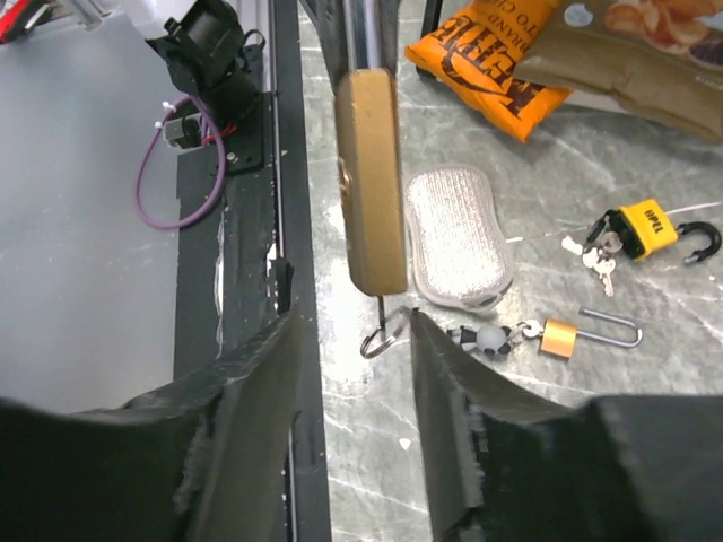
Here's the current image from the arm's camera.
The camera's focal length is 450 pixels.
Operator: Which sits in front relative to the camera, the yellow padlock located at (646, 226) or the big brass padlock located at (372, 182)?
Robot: The big brass padlock is closer to the camera.
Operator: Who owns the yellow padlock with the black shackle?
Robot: I can't tell from the photo who owns it.
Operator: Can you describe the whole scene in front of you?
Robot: I see a grey, marbled surface with several padlocks and keys, a rounded silvery-grey mesh item, and orange and brown snack bags near the top. A large brass-coloured padlock with a key ring hanging below it is in the middle, above my black gripper fingers. On the left is a smooth grey panel with a dark edge, a black device and a loop of purple cable.
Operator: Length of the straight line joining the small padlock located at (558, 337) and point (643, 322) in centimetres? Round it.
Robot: The distance is about 8 centimetres.
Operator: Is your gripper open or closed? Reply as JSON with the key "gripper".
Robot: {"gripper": "open"}
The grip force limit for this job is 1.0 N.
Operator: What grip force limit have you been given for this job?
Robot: 1.0 N
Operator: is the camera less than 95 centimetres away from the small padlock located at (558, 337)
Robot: yep
